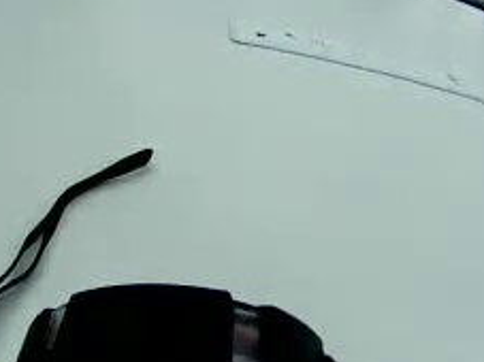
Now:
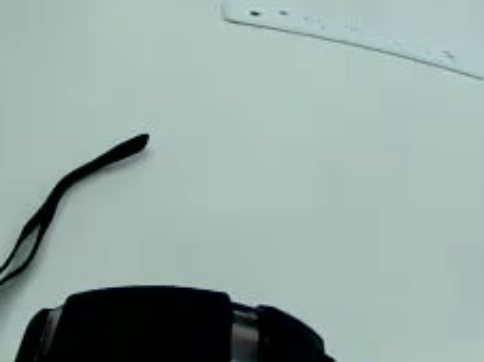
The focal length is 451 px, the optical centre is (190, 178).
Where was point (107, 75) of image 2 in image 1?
[114, 92]
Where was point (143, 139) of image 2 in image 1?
[147, 154]
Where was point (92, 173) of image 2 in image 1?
[96, 186]
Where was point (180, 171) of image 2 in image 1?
[184, 185]
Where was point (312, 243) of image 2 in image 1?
[314, 260]
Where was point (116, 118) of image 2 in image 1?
[122, 133]
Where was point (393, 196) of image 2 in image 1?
[395, 216]
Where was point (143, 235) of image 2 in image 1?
[147, 248]
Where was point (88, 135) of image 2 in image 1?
[94, 149]
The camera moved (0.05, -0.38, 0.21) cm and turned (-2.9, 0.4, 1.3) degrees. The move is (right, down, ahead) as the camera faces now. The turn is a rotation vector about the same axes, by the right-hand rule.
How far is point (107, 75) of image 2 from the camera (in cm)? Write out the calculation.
In image 1: (114, 92)
Lens distortion: small
Without the rotation = (114, 92) rotated by (2.9, -0.4, -1.3) degrees = (108, 70)
Disparity in y = 70 − 75 = -5 px, too small to triangulate
Estimated depth ≈ 29.2 cm
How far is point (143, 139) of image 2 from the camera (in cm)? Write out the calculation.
In image 1: (147, 154)
Lens distortion: small
Without the rotation = (147, 154) rotated by (2.9, -0.4, -1.3) degrees = (143, 132)
Disparity in y = 132 − 139 = -7 px, too small to triangulate
Estimated depth ≈ 23.7 cm
